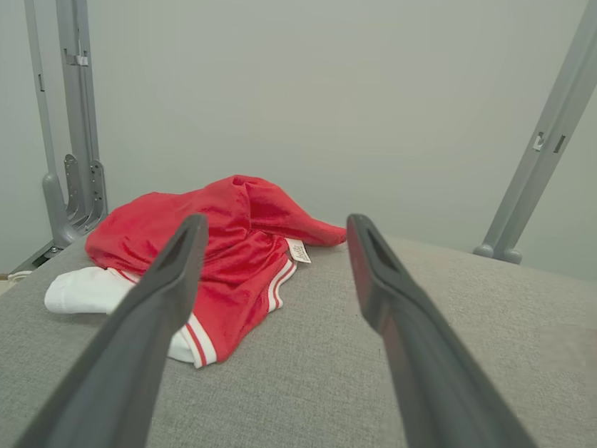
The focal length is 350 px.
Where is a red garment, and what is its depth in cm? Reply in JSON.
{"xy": [254, 216], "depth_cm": 37.4}
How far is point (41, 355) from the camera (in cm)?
26.4
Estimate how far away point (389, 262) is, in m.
0.087
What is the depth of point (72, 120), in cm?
86.1
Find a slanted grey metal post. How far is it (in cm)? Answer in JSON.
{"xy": [588, 70], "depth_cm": 60.4}
